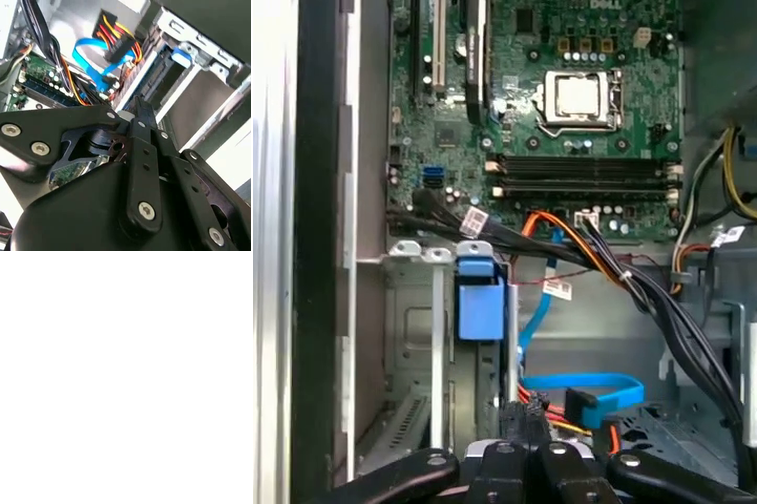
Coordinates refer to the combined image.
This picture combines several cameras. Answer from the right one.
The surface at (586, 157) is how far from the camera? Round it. I'd estimate 35 cm.
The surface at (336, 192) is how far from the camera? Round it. I'd estimate 19 cm.
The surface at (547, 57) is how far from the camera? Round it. I'd estimate 35 cm.
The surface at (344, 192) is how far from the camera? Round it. I'd estimate 19 cm.
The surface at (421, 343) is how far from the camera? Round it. I'd estimate 35 cm.
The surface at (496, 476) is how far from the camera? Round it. I'd estimate 10 cm.
